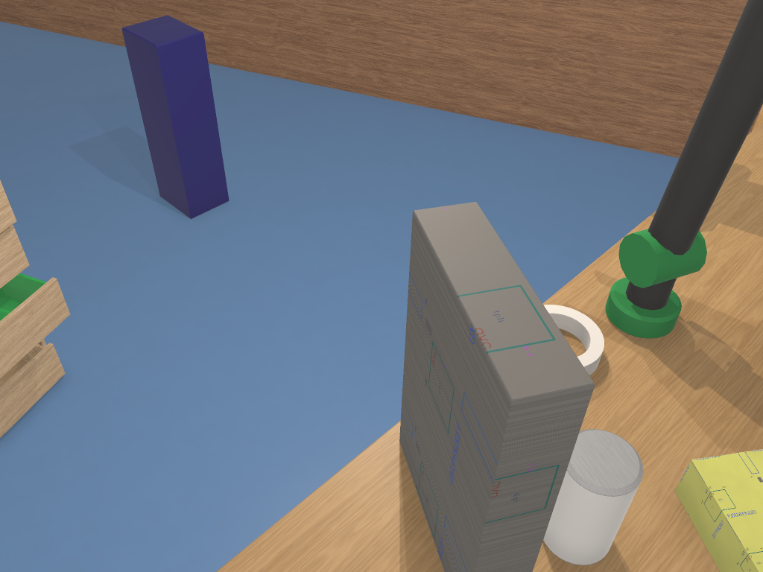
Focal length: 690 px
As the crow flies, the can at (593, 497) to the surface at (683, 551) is 159 mm.
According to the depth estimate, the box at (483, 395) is 442 mm from the camera.
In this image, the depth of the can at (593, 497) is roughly 560 mm.
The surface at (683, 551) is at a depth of 645 mm.
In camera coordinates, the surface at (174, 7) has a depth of 3450 mm.
